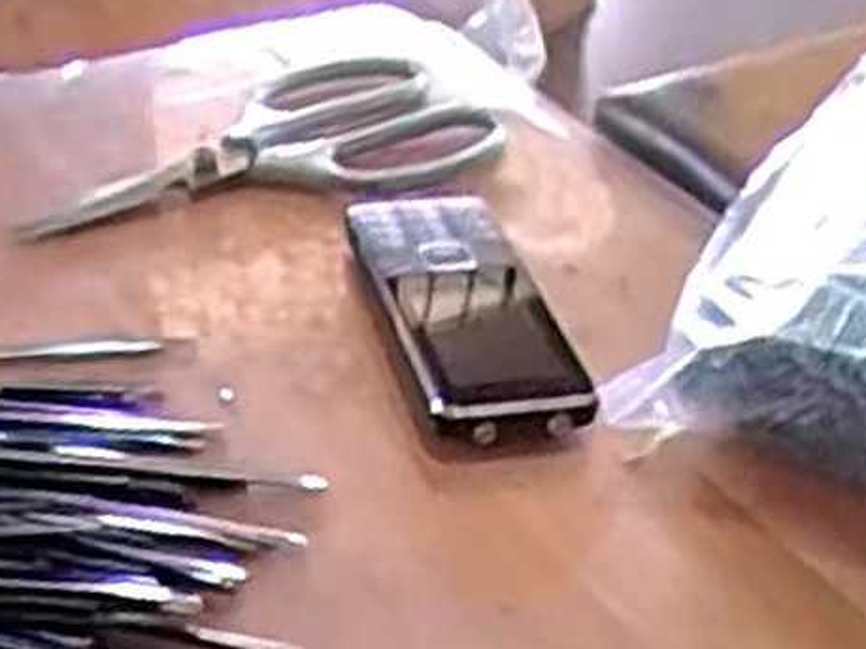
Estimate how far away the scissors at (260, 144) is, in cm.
57.6
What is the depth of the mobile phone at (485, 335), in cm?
49.2
